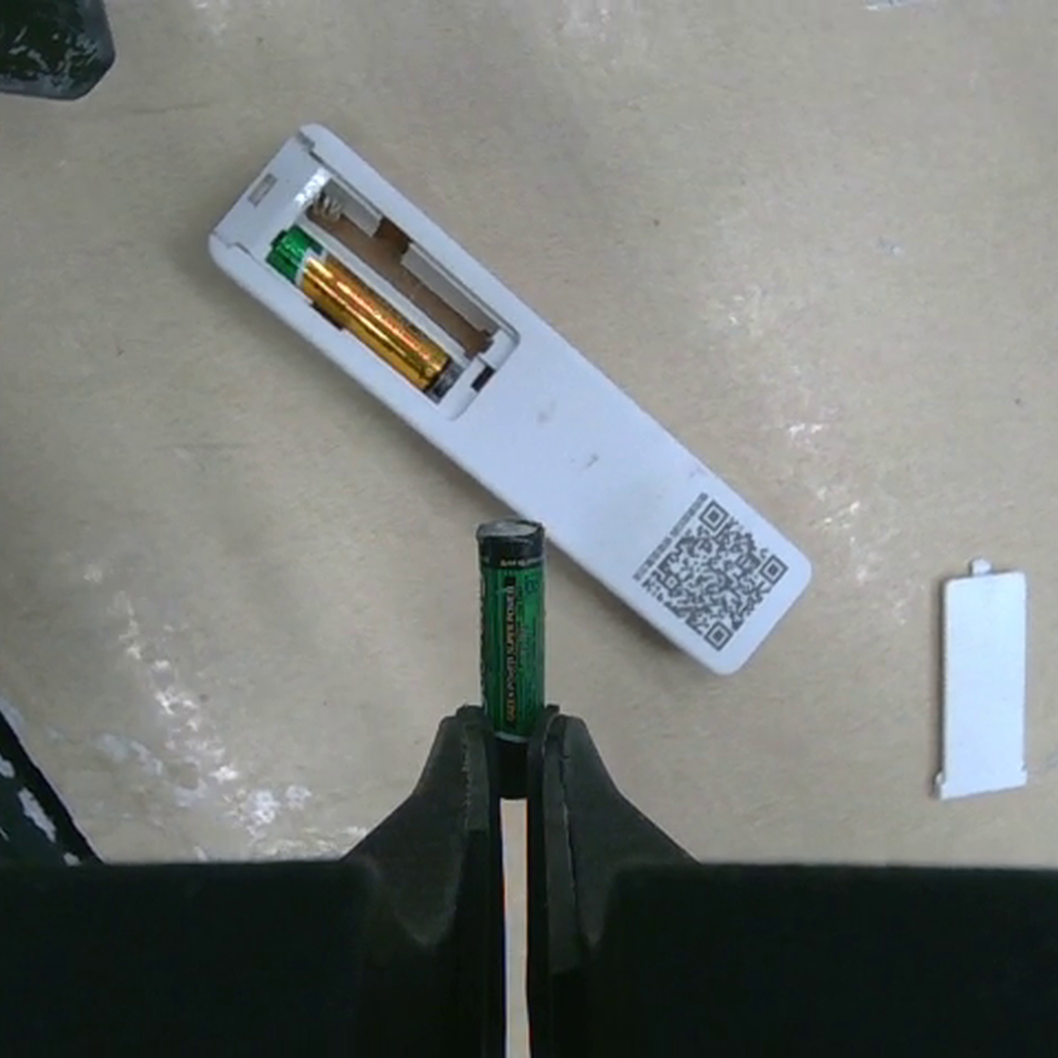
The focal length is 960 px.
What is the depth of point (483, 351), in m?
0.207
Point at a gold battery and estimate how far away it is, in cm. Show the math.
Pixel: (318, 274)
Opposite edges: (275, 240), (448, 384)
Span in the image = √((448 - 275)² + (384 - 240)²) = 225 px
Physical span ≈ 4.5 cm
Depth = focal length · physical span / span in the image = 960 · 4.5 / 225 = 19.2 cm
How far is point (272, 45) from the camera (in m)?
0.204
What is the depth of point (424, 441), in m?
0.223
